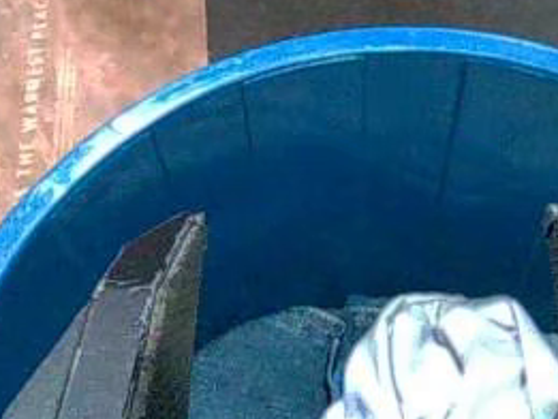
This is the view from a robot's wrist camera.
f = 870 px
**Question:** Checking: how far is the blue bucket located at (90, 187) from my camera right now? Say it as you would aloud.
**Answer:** Thirty-two centimetres.

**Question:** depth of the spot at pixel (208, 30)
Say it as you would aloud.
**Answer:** One hundred three centimetres.

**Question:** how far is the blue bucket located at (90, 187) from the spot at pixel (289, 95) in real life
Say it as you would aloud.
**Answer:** Nine centimetres.

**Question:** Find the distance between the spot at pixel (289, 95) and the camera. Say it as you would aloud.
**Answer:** Thirty-five centimetres.

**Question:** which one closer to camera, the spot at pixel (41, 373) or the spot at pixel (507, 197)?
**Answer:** The spot at pixel (41, 373).

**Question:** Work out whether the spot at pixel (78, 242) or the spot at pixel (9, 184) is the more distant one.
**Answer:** The spot at pixel (9, 184).

